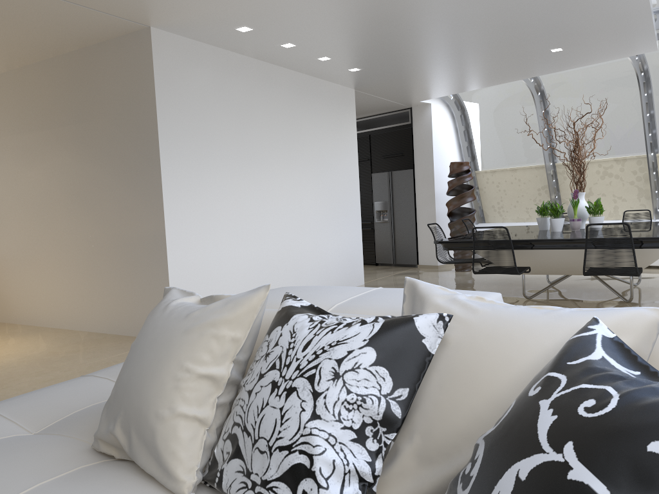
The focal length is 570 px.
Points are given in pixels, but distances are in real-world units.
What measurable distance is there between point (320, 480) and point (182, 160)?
476cm

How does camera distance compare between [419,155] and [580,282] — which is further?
[419,155]

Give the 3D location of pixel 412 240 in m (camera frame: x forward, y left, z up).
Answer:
(10.48, -1.52, 0.12)

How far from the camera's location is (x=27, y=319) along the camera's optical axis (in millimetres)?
6639

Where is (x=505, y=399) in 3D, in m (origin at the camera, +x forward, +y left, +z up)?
(1.15, -0.36, -0.31)

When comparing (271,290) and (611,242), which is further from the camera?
(611,242)

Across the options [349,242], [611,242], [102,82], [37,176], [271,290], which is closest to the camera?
[271,290]

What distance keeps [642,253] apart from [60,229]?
5.91m

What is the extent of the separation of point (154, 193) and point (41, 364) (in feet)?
5.79

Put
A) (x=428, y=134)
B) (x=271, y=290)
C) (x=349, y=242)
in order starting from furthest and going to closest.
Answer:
(x=428, y=134)
(x=349, y=242)
(x=271, y=290)

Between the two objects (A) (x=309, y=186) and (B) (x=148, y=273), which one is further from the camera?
(A) (x=309, y=186)

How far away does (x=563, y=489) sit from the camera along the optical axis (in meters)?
0.75

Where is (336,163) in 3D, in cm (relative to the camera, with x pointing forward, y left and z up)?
(797, -10, 117)

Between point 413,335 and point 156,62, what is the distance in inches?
187

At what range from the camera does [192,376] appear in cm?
147

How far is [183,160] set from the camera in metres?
5.52

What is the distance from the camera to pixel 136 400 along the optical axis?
59.4 inches

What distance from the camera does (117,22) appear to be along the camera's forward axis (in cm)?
505

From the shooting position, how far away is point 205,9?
485cm

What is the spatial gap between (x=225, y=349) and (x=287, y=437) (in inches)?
14.7

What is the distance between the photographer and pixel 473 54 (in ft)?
22.4

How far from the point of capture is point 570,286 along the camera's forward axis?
733 centimetres

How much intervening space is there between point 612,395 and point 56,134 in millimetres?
6337
